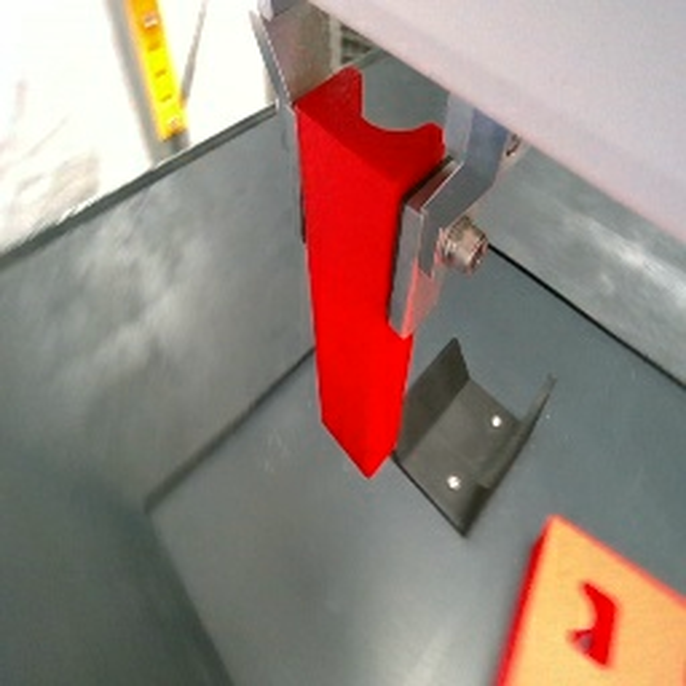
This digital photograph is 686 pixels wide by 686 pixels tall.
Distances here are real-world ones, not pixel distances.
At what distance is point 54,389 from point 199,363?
0.13 m

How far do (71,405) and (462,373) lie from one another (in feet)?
1.27

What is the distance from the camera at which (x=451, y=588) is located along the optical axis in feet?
1.19

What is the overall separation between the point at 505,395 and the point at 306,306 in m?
0.24

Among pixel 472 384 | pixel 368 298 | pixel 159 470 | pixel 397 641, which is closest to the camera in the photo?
pixel 368 298

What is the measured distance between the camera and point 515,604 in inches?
13.97

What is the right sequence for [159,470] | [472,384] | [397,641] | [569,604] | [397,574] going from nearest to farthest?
[569,604] → [397,641] → [397,574] → [159,470] → [472,384]

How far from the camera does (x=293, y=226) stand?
0.49 metres

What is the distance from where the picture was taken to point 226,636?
0.34 m

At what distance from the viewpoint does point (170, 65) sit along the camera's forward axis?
0.44 meters

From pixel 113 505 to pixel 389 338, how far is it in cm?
32.3

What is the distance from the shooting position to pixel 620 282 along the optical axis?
502mm

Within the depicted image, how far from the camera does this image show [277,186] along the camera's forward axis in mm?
484

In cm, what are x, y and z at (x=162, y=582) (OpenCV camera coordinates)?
(-14.3, 14.8, 34.6)

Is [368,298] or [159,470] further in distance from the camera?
[159,470]

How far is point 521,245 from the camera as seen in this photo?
0.57 m

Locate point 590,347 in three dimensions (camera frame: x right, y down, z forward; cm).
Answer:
(30.8, 0.1, 50.0)

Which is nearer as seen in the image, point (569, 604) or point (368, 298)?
point (368, 298)

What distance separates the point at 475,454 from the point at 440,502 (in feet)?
0.18

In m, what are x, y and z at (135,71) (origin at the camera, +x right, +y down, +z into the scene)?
(-0.222, -0.229, 0.461)

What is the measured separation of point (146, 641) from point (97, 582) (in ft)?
0.16

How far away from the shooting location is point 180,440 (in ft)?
1.36

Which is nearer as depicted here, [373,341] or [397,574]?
[373,341]
